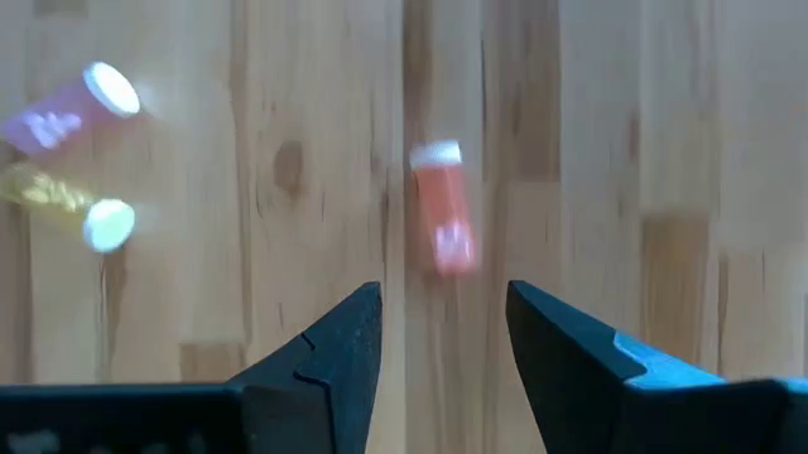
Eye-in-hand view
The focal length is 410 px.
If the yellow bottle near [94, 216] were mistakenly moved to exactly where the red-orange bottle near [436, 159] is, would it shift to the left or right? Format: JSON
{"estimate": "right"}

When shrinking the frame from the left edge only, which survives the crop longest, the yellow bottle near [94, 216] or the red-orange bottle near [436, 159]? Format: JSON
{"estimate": "the red-orange bottle"}

